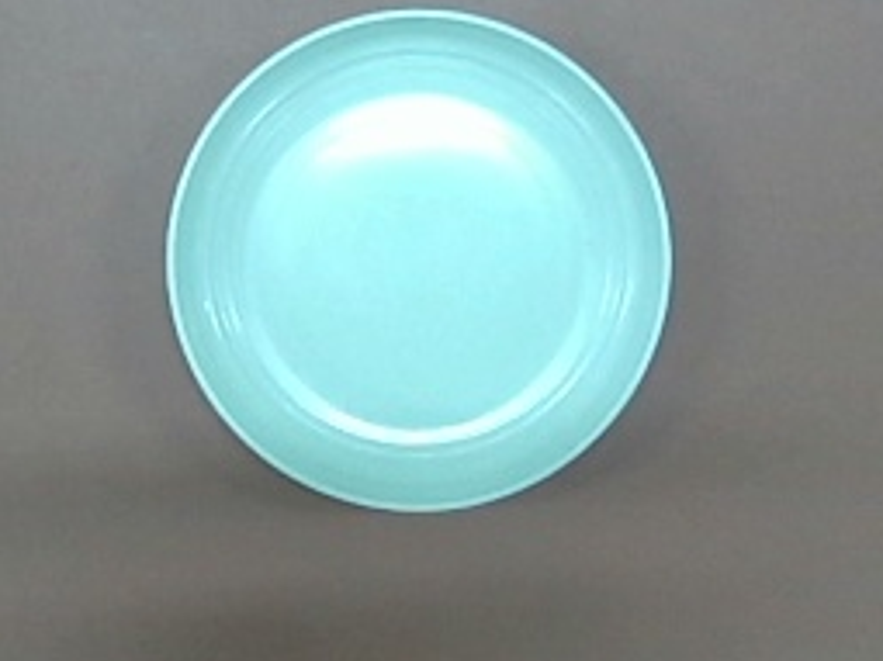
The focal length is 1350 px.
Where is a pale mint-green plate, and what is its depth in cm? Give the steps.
Position in the image: (420, 223)
Edge pixels: (167, 261), (670, 261)
Span in pixels = 670 - 167 = 503 px
Physical span: about 19.7 cm
Distance from the camera = focal length * physical span / span in pixels = 1350 * 19.7 / 503 = 52.9 cm
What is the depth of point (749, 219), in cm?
55.5
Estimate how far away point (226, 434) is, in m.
0.555
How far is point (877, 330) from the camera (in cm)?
56.0
